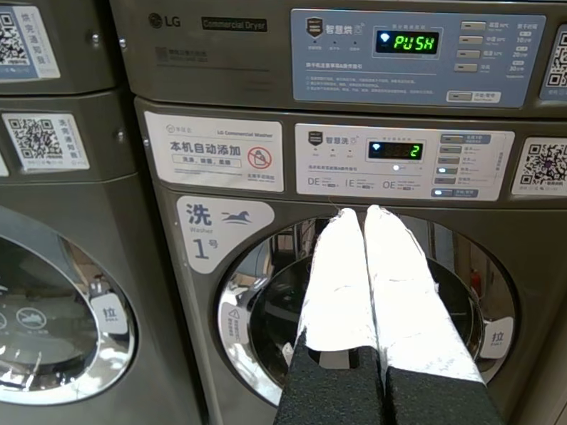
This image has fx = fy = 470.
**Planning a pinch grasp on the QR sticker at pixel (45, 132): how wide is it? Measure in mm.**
About 96 mm.

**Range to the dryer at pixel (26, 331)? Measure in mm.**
About 914 mm.

